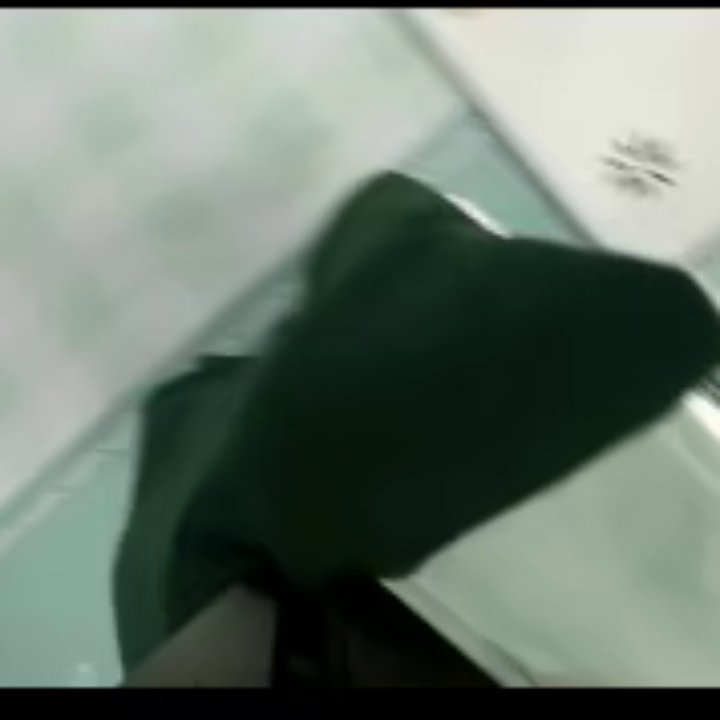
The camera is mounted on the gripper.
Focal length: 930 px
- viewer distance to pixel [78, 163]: 58.4cm.
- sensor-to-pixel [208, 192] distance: 57.2cm.
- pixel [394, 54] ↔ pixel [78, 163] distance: 20.7cm.
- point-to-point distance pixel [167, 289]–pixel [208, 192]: 6.5cm.
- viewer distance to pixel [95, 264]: 57.9cm.
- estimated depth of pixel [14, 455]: 57.8cm.
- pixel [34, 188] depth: 58.7cm.
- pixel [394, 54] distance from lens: 56.1cm.
